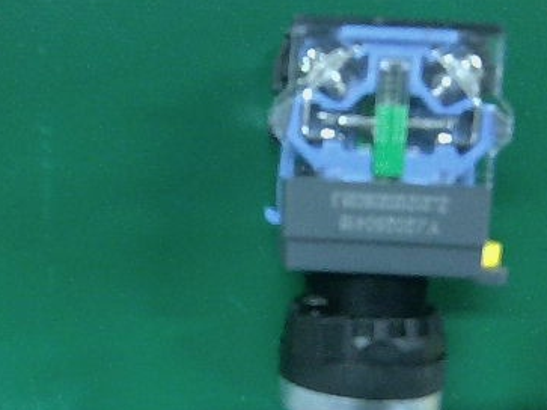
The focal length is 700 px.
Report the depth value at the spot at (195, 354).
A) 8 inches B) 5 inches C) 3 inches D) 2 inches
B

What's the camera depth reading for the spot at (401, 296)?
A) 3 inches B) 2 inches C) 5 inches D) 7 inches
C

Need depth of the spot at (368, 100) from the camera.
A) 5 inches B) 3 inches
A

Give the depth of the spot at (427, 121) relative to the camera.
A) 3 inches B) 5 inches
B

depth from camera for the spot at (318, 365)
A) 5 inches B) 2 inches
A

